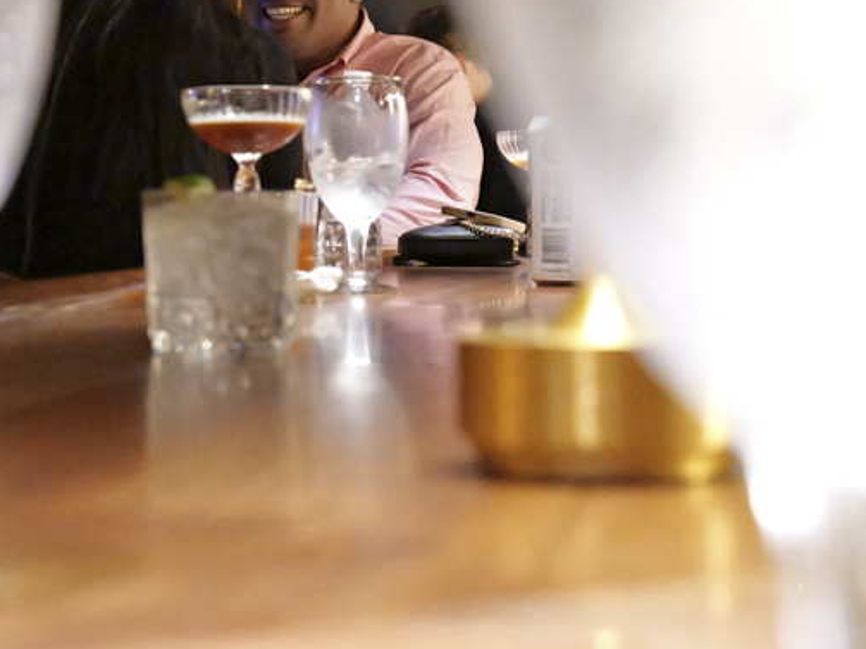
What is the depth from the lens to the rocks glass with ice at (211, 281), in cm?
82.4
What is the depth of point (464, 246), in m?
1.807
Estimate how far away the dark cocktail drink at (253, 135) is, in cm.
142.4
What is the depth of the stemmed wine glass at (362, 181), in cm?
152.8
